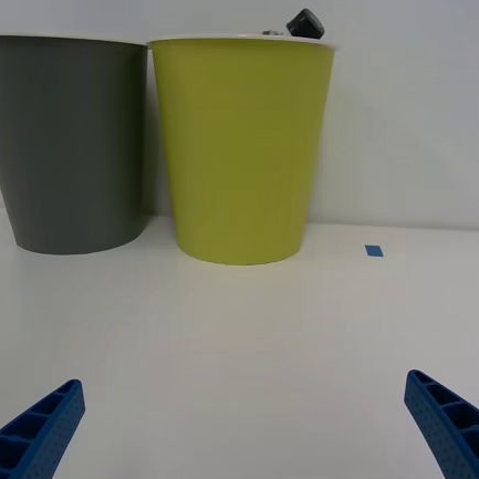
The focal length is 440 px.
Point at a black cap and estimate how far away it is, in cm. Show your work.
Position in the image: (306, 23)
Opposite edges: (295, 17), (315, 39)
Apparent span = √((315 - 295)² + (39 - 17)²) = 30 px
Real span ≈ 2.7 cm
Distance from the camera = focal length · real span / apparent span = 440 · 2.7 / 30 = 39.6 cm
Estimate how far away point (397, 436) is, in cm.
25.8
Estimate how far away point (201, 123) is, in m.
0.426
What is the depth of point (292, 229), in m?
0.502
